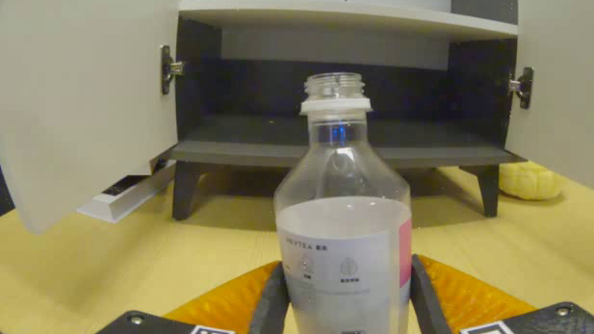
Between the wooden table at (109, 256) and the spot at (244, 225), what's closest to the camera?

wooden table at (109, 256)

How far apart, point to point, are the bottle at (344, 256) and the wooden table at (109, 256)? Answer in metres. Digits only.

0.378

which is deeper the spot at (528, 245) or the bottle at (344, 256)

spot at (528, 245)

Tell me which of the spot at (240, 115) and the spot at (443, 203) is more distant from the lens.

spot at (240, 115)

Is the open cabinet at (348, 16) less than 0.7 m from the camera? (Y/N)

Y.

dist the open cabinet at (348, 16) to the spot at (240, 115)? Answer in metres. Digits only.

0.316

